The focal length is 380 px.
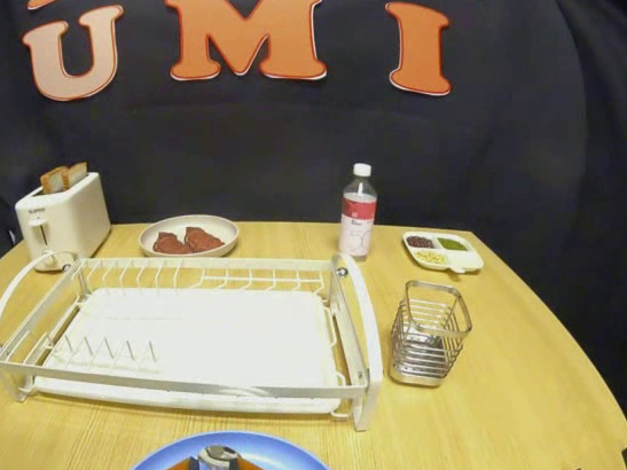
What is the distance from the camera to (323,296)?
1.779ft

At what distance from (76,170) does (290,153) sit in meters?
0.47

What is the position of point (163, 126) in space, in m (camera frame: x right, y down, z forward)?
(-0.327, -0.307, 0.802)

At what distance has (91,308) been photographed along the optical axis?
468 millimetres

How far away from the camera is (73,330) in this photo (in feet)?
1.36

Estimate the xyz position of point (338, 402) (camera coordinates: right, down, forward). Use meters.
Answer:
(0.033, 0.184, 0.335)

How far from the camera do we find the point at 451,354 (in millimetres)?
371

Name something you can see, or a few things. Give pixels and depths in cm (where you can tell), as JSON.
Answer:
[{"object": "blue plate", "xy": [292, 467], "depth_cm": 25.4}, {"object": "bottle", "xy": [358, 211], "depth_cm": 63.7}, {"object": "wire basket", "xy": [429, 333]}, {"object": "small divided dish", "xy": [443, 250], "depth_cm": 72.3}, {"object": "white dish rack", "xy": [183, 335], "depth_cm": 43.2}, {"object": "white toaster", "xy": [62, 217], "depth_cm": 53.1}]

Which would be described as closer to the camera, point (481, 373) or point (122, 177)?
point (481, 373)

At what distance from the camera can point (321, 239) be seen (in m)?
0.77

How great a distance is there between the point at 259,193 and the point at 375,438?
2.298ft

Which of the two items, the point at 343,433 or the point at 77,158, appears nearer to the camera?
the point at 343,433

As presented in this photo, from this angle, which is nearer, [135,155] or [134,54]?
[134,54]

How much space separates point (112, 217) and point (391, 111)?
2.491ft

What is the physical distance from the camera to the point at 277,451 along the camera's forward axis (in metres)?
0.26

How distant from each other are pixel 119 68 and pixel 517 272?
3.910 ft

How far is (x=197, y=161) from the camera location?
0.85 m

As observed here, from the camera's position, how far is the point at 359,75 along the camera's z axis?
790mm
